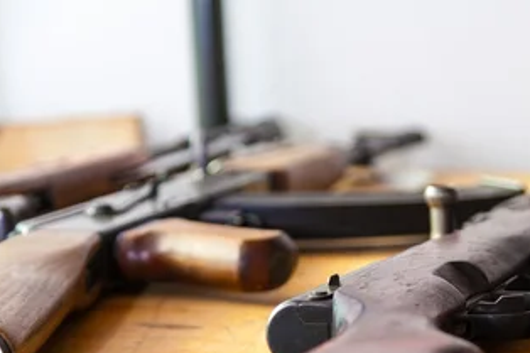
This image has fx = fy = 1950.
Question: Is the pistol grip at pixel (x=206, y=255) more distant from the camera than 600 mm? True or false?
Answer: true

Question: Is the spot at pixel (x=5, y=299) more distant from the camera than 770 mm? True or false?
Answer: true

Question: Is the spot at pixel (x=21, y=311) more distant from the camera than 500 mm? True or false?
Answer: true

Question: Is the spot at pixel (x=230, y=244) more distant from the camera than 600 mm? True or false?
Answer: true

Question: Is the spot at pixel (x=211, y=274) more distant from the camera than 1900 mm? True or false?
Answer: false

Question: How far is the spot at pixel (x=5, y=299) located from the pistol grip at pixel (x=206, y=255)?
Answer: 15 cm

